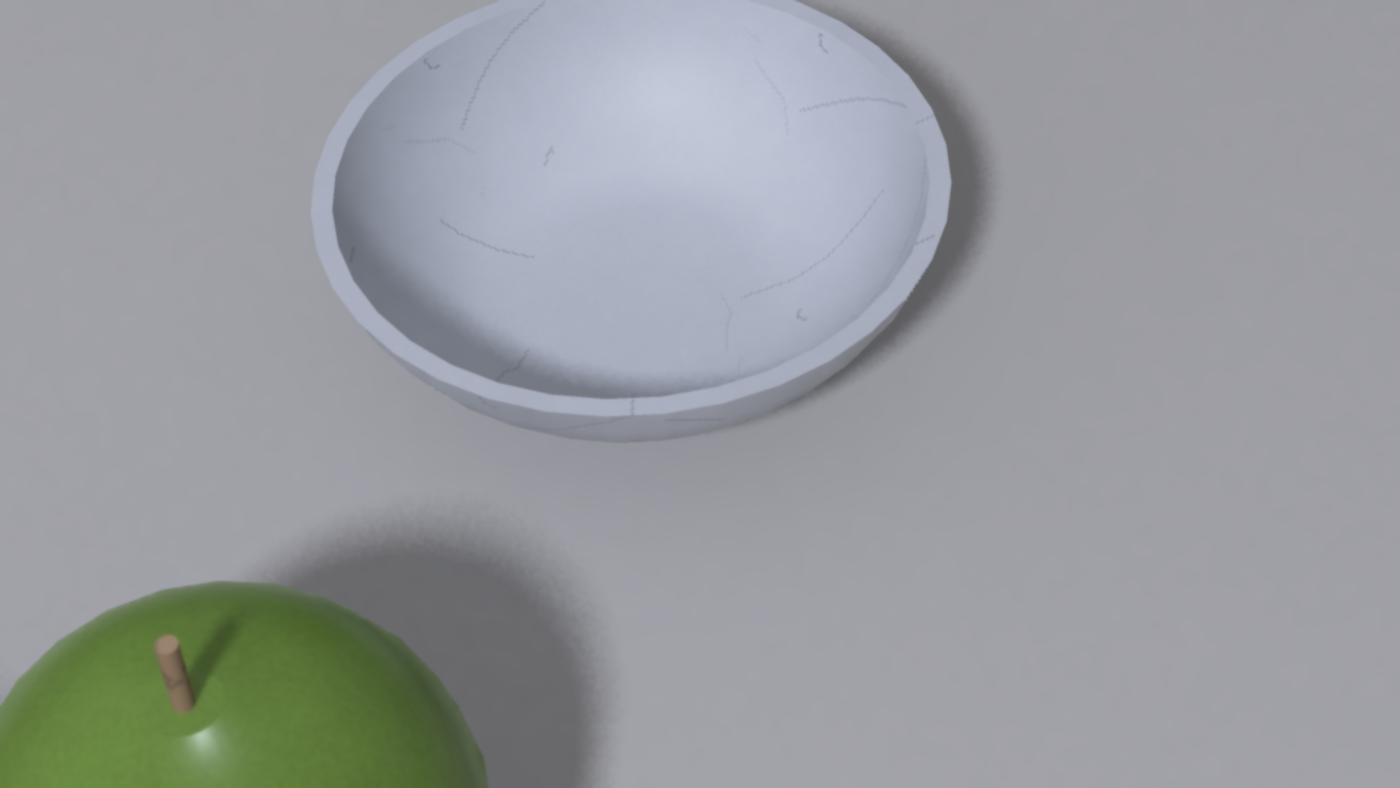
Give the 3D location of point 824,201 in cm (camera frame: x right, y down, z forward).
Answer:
(1.8, -2.9, 39.5)

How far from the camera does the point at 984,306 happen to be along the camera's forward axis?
1.282 ft

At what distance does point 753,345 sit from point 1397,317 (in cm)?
9.4

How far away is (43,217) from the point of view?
16.18 inches

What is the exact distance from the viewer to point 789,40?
15.70 inches

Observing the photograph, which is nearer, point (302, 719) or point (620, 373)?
point (302, 719)

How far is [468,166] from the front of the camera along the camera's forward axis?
40.0 cm

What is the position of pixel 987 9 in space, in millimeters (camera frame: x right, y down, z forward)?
(47, -63, 436)

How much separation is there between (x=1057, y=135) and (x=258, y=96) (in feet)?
0.418

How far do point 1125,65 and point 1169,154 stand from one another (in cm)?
2.2

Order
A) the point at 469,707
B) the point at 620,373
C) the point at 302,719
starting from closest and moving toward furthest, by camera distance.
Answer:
the point at 302,719
the point at 469,707
the point at 620,373

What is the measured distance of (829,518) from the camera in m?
0.365

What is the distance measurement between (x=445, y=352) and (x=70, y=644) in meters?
0.096

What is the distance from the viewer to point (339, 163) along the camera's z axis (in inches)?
14.91

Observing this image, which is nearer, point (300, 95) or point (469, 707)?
point (469, 707)

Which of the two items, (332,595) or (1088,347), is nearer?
(332,595)

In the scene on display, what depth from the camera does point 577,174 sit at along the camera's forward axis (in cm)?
40.6

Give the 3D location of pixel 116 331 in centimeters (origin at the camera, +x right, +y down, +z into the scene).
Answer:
(-8.6, -0.9, 39.4)

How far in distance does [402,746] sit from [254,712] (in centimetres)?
1.6

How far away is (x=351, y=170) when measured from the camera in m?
0.382

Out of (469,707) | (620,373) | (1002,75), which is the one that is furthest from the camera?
(1002,75)

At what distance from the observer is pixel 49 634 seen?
1.169ft

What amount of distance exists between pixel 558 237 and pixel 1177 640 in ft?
0.367
